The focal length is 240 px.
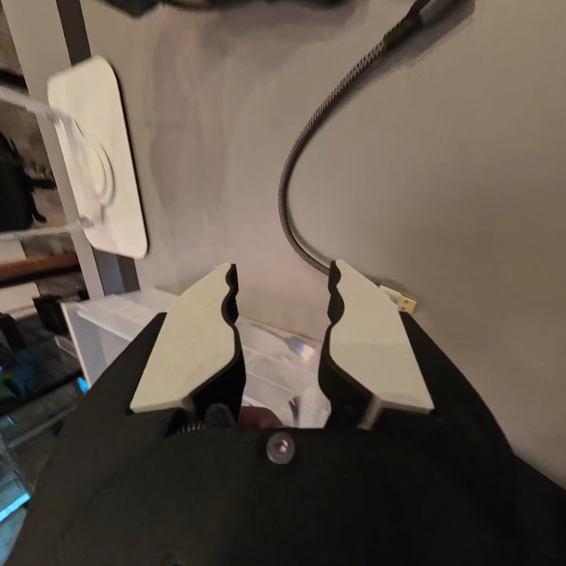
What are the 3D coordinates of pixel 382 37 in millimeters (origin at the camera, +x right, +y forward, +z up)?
(61, 146, 151)

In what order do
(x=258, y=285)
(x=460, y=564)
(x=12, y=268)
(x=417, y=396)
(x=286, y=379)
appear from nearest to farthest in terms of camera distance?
(x=460, y=564), (x=417, y=396), (x=286, y=379), (x=258, y=285), (x=12, y=268)

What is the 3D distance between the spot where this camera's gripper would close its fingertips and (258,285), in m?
0.12

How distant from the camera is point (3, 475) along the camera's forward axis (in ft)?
12.73

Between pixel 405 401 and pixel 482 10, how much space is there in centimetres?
19.8

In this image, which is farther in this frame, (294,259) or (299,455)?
(294,259)

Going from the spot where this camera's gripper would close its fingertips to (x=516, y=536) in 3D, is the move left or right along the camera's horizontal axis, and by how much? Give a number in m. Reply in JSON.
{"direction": "right", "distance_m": 0.040}

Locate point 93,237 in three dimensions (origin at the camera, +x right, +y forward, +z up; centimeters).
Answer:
(-30.6, 38.4, 7.4)

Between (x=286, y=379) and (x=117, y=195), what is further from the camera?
(x=117, y=195)

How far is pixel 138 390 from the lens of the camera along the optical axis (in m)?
0.06

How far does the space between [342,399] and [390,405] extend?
0.045 feet

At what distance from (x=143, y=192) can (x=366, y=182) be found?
0.881ft

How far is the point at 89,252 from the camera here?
41.5cm

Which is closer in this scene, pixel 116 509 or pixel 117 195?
pixel 116 509

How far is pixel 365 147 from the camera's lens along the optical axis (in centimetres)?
16.8

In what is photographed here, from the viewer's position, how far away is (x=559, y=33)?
11.5cm

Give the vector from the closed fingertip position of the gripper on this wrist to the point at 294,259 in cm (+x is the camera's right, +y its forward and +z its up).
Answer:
(1.0, 8.1, 1.1)

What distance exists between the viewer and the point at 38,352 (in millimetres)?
3564

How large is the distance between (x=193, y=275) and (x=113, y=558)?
0.28 metres

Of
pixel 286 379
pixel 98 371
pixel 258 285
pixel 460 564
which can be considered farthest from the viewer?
pixel 98 371

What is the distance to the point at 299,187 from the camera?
0.20m

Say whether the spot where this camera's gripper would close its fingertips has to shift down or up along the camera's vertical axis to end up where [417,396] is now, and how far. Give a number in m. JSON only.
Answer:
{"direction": "down", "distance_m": 0.040}

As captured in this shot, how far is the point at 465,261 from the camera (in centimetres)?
16.0

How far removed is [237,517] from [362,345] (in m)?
0.05

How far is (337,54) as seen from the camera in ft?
0.52

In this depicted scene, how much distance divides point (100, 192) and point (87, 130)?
75 millimetres

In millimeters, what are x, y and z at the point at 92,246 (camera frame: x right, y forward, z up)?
(-325, 404, 61)
